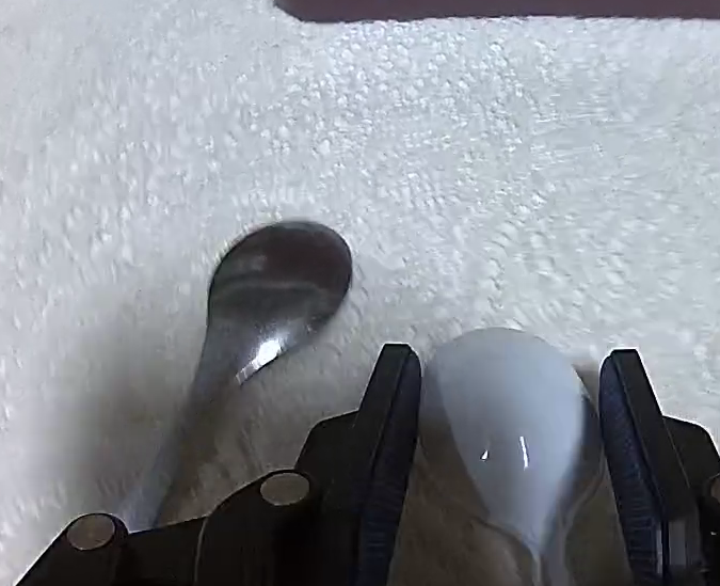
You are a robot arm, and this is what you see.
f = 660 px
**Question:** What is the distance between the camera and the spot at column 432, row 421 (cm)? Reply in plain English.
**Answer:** The range from the camera to the spot at column 432, row 421 is 11.7 centimetres.

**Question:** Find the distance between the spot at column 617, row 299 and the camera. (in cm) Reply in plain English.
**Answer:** The spot at column 617, row 299 sits 13.7 centimetres from the camera.

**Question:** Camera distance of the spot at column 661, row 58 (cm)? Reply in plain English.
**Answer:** The spot at column 661, row 58 is at a depth of 16.9 centimetres.

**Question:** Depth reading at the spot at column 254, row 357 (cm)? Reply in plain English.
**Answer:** By my estimate, the spot at column 254, row 357 is 13.4 centimetres from the camera.

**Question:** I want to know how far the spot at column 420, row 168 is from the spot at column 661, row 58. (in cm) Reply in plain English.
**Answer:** Between the spot at column 420, row 168 and the spot at column 661, row 58, the distance is 8.4 centimetres.

